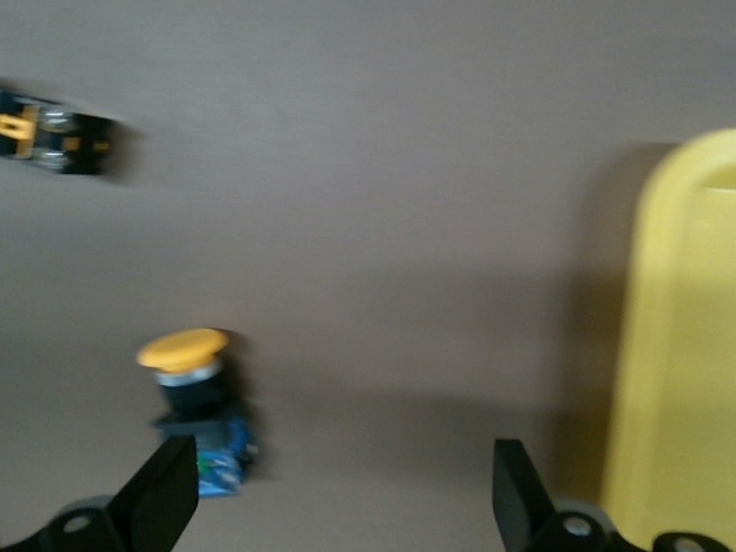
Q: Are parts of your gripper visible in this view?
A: Yes, two black fingers.
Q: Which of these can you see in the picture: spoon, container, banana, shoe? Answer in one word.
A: Container
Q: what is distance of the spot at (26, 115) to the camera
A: approx. 0.240 m
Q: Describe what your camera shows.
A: A slightly blurry view of a grey surface with a yellow container on the right, a yellow-topped push button device near the black gripper fingers, and a small dark object at the left edge.
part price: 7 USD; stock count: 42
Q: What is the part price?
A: 7 USD
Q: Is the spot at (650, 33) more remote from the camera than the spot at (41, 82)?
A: no
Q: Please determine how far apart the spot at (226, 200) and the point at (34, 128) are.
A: approx. 0.089 m
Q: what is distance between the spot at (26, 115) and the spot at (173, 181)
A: approx. 0.067 m
